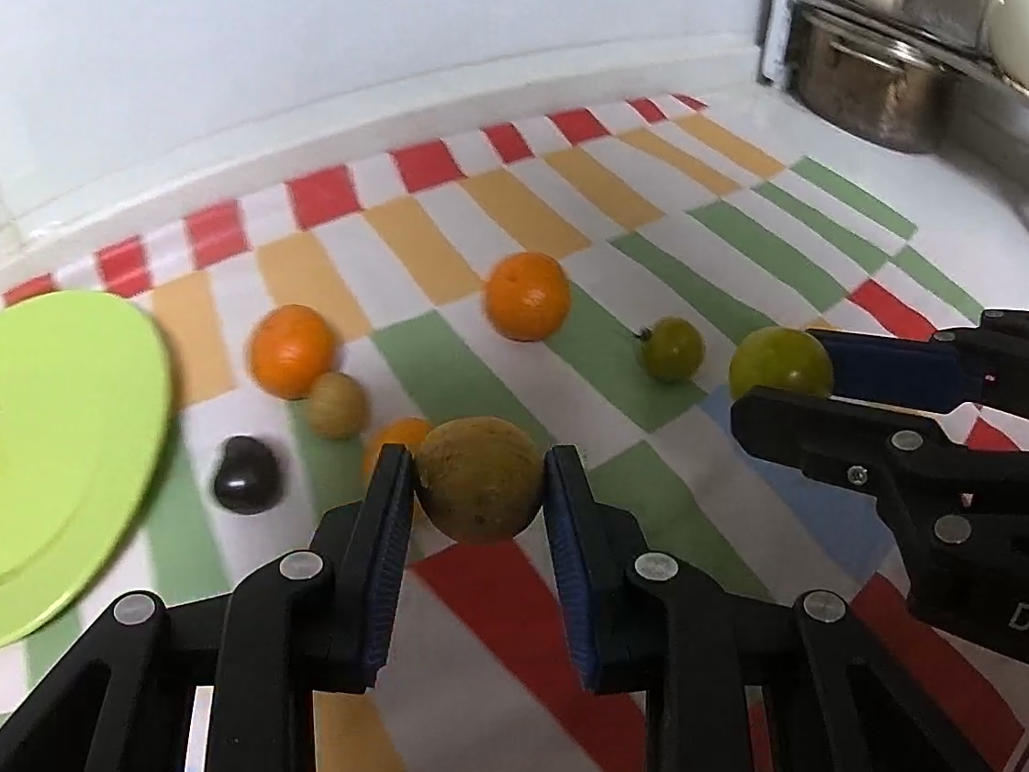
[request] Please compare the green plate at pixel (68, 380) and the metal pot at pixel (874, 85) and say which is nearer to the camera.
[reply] green plate
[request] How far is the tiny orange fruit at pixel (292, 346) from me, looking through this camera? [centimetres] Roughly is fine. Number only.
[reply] 22
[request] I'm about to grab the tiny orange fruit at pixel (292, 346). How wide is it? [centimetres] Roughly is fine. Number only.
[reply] 4
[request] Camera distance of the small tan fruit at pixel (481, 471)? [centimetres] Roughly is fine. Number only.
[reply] 11
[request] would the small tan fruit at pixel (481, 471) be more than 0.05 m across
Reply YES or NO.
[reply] NO
